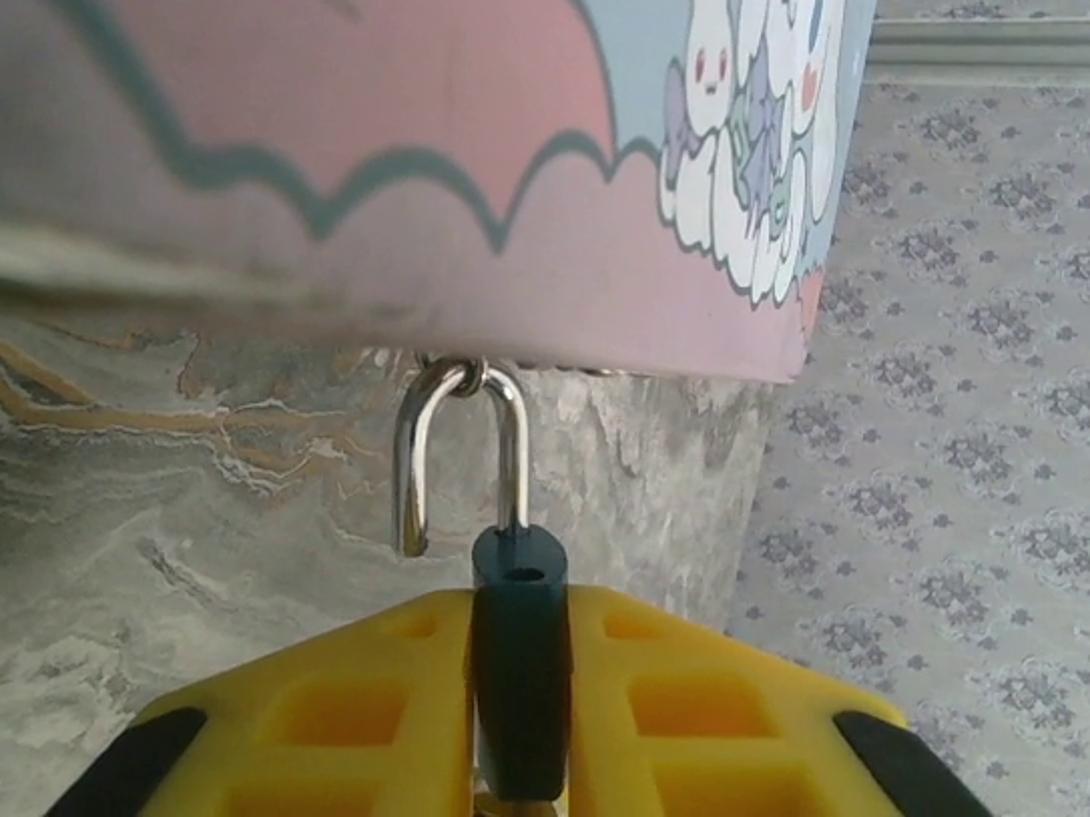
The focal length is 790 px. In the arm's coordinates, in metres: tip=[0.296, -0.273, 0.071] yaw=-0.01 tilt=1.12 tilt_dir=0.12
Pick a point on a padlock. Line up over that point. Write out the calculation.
Padlock: at (520, 645)
Going straight down, the gripper lands at: (174, 517)
Offset right in the picture ≈ -0.009 m (as if seen from straight overhead; perspective puts the point's pixel right of the landing spot)
Offset up in the picture ≈ 0.007 m (as if seen from straight overhead; perspective puts the point's pixel below the landing spot)
Picture right, in the arm's axes = (cos(yaw), sin(yaw)) = (cos(-0.01), sin(-0.01)) = (1.000, -0.010)
Picture up, in the arm's axes = (-sin(yaw), cos(yaw)) = (0.010, 1.000)
Move = offset right × picture right + offset up × picture up = -0.009 × (1.000, -0.010) + 0.007 × (0.010, 1.000) = (-0.009, 0.007) m
New position = tip + move = (0.296, -0.273) + (-0.009, 0.007) = (0.287, -0.266) m
Distance to move = √((-0.009)² + 0.007²) = 0.011 m
Lined up already (within 0.02 m)? 0.011 < 0.02, so yes
